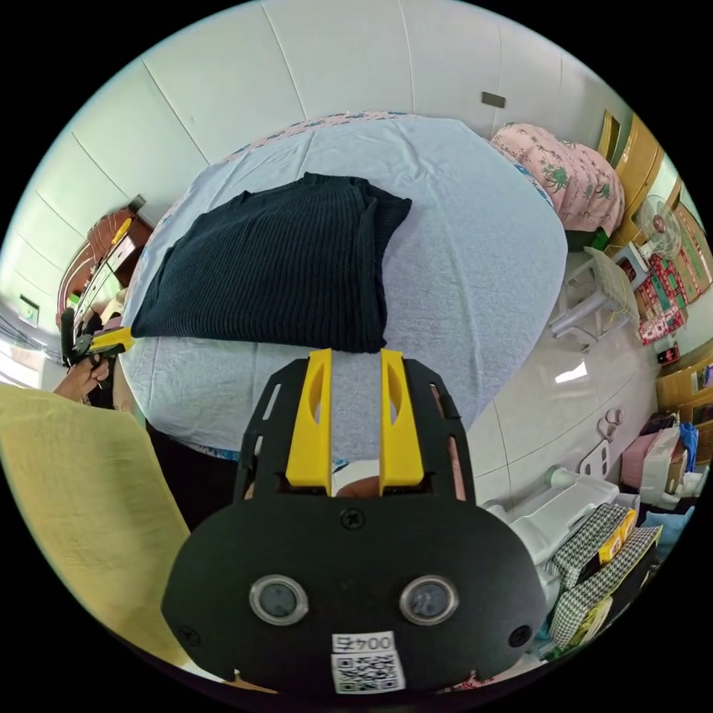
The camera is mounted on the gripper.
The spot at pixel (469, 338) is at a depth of 0.25 m.
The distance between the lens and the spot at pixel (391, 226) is 0.29 m.
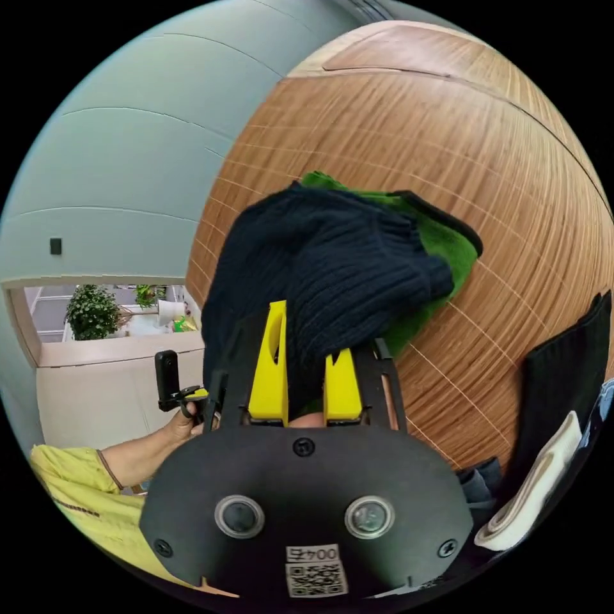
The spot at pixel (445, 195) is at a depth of 0.14 m.
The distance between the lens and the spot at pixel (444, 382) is 0.16 m.
